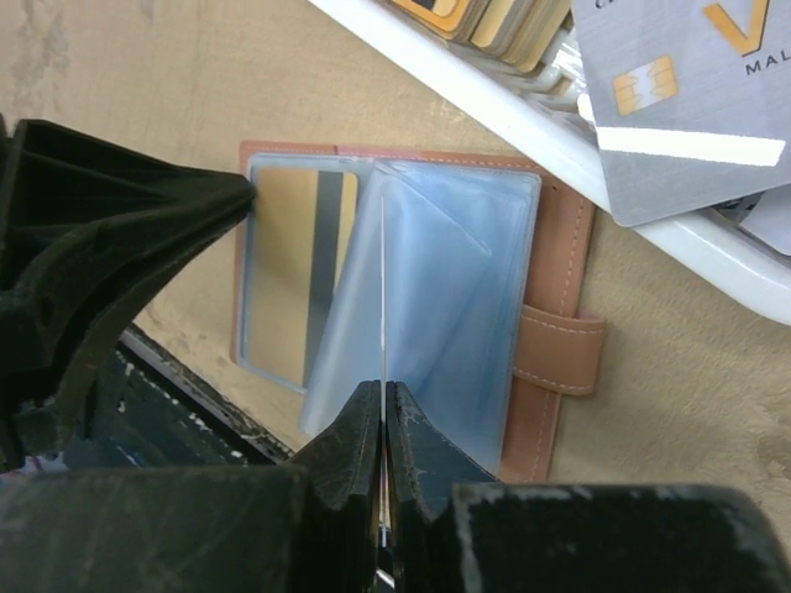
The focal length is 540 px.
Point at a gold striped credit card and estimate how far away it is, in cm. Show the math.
Pixel: (299, 227)
Edges: (287, 384), (305, 168)
Span in the image = sqrt((305 - 287)**2 + (384 - 168)**2) = 217 px
Physical span ~ 8.9 cm
Depth = focal length * physical span / span in the image = 540 * 8.9 / 217 = 22.1 cm
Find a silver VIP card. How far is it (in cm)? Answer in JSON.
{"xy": [747, 89], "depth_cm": 9.3}
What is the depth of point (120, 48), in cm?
29.6
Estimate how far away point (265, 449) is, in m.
0.268
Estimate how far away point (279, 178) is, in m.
0.211
